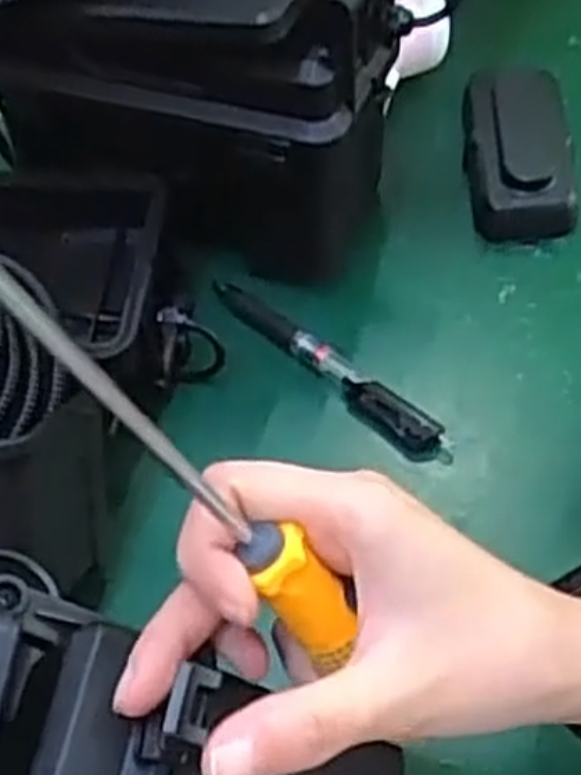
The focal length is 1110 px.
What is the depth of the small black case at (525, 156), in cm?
56.2
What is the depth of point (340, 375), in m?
0.503
